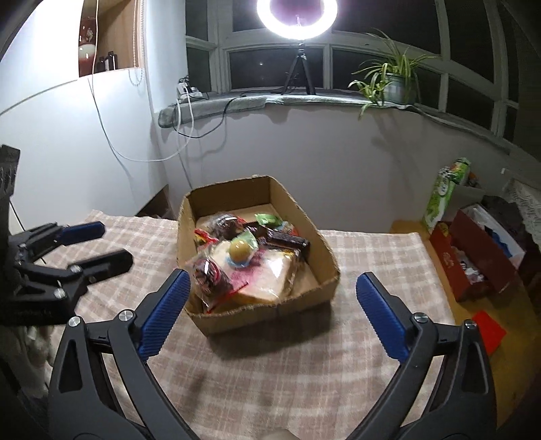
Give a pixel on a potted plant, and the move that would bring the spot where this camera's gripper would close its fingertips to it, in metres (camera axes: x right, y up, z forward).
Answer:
(394, 82), offset (0.354, 0.417, 0.306)

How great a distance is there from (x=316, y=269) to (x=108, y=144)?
668 millimetres

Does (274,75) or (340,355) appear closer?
(340,355)

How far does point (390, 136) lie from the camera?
565 millimetres

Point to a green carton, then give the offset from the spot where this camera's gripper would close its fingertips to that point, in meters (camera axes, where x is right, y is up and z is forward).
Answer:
[443, 197], offset (0.613, 0.094, 0.427)

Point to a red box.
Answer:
[474,257]

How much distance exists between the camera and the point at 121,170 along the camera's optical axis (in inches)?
21.63

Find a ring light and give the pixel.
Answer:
(297, 18)

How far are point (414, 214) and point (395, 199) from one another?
123 millimetres

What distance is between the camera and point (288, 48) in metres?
1.03

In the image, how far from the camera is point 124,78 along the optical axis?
45.3 cm

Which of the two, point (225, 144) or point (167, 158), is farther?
point (167, 158)

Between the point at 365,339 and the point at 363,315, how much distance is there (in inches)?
1.35

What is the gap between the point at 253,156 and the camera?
0.69m

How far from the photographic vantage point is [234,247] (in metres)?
0.24

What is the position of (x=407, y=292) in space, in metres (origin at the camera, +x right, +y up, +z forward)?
(0.187, -0.108, 0.228)

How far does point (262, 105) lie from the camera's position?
0.58 m

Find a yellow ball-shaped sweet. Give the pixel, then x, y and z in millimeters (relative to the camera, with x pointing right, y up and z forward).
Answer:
[240,251], at (-37, -44, 236)

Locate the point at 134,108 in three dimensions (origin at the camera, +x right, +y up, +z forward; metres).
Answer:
(-0.483, 0.370, 0.545)

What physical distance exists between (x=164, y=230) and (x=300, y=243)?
0.26 metres

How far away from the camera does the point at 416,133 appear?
0.53 m

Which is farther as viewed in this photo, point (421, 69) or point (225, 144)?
point (421, 69)
